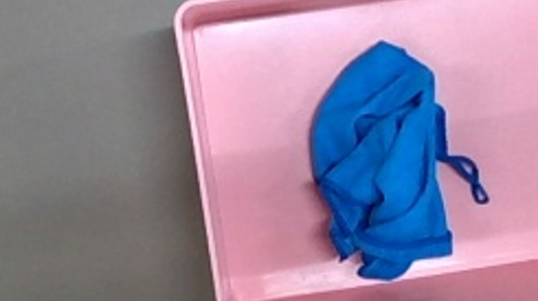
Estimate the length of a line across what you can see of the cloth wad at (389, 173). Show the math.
Actual size ~ 15.0 cm
Opposite edges: (343, 70), (428, 259)
Size in the image = sqrt((428 - 343)**2 + (259 - 70)**2) = 207 px
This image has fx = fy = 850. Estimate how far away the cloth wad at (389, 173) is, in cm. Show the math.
Depth = focal length * actual size / size in the image = 850 * 15.0 / 207 = 61.6 cm
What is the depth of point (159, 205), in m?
0.64
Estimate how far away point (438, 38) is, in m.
0.63
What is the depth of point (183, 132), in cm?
63.2
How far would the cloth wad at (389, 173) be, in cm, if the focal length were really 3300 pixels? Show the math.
Depth = focal length * actual size / size in the image = 3300 * 15.0 / 207 = 239.1 cm
